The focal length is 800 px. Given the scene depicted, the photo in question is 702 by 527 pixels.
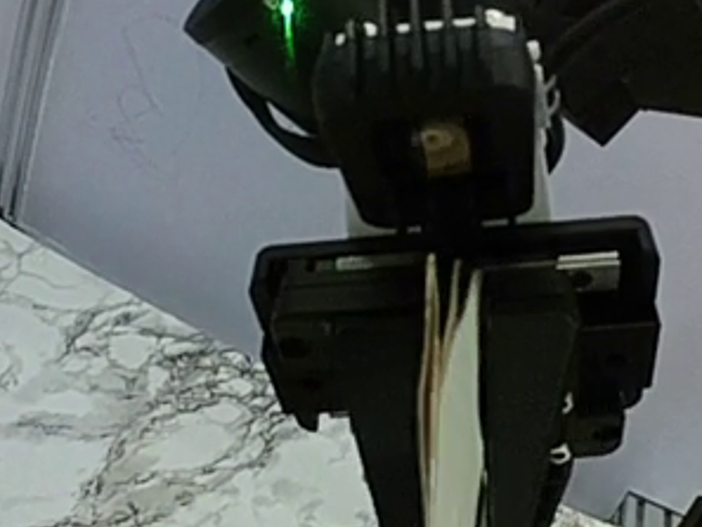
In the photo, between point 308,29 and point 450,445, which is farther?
point 308,29

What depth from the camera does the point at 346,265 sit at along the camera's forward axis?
19.7cm

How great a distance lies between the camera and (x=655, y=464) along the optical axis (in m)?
0.69

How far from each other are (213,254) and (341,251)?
0.60 metres

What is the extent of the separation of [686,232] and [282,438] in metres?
0.37

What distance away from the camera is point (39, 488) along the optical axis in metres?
0.49

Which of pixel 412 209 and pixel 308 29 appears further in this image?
pixel 308 29

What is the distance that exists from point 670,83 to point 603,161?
0.41m

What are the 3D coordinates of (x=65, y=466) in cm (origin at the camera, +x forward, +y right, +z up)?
(51.3, -19.7, -13.8)

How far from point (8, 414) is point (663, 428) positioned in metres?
0.55

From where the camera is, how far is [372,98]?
0.408 feet

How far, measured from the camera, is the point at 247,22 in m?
0.22

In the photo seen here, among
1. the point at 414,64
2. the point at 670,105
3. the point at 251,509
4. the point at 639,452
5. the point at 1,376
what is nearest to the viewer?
the point at 414,64

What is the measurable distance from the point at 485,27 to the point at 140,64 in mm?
700

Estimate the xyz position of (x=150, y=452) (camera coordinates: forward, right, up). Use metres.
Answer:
(0.557, -0.146, -0.136)

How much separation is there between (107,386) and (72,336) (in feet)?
0.23

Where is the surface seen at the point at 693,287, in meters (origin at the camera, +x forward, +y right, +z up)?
(0.632, 0.289, -0.021)

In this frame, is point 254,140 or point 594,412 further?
point 254,140

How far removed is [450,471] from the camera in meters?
0.15

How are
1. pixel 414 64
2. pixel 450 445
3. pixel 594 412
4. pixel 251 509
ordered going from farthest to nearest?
pixel 251 509
pixel 594 412
pixel 450 445
pixel 414 64

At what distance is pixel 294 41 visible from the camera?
0.735ft

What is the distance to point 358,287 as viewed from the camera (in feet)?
0.62

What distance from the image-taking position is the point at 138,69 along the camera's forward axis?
2.511 ft
